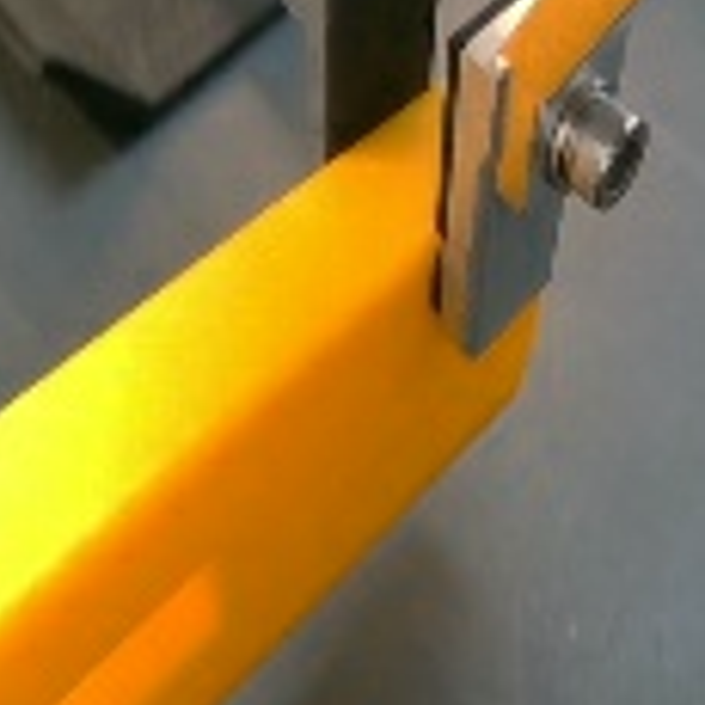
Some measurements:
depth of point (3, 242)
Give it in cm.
26.8 cm
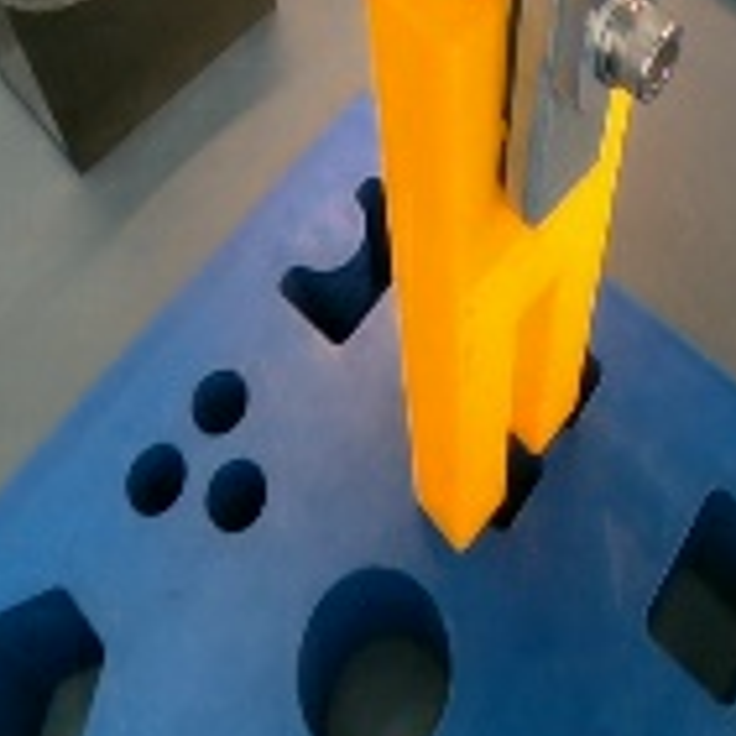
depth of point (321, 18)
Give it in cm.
41.4 cm
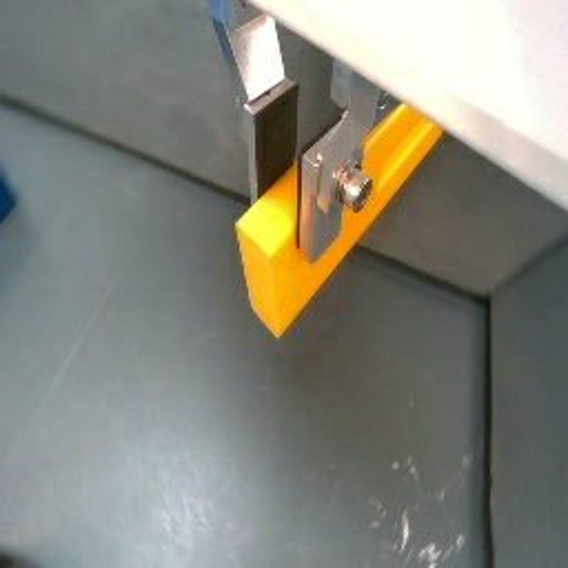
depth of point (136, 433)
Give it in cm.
19.5 cm
